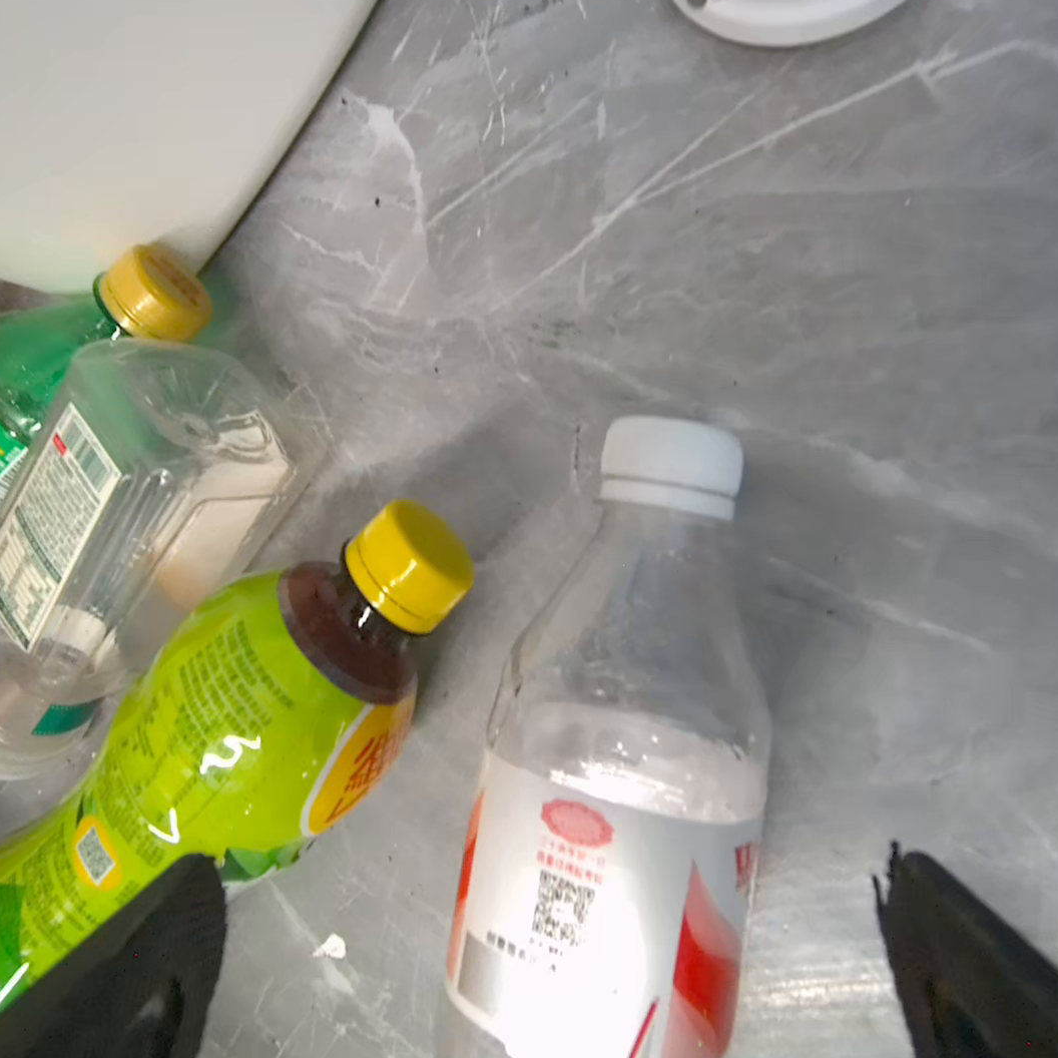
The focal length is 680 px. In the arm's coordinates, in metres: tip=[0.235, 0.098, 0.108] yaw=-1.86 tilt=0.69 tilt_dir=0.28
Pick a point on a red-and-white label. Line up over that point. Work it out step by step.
Red-and-white label: pixel (612, 818)
Going straight down, the gripper lands at: (624, 805)
Error right in the picture ≈ -0.002 m
Error up in the picture ≈ -0.002 m
Picture right, in the arm's axes = (cos(yaw), sin(yaw)) = (cos(-1.86), sin(-1.86)) = (-0.285, -0.958)
Picture up, in the arm's axes = (-sin(yaw), cos(yaw)) = (0.958, -0.285)
Move = error right × picture right + error up × picture up = -0.002 × (-0.285, -0.958) + (-0.002) × (0.958, -0.285) = (-0.001, 0.002) m
Target = tip + move = (0.235, 0.098) + (-0.001, 0.002) = (0.234, 0.100) m
Length of the move = √((-0.001)² + 0.002²) = 0.002 m
Lined up before moving (within 0.02 m)? 0.002 < 0.02, so yes
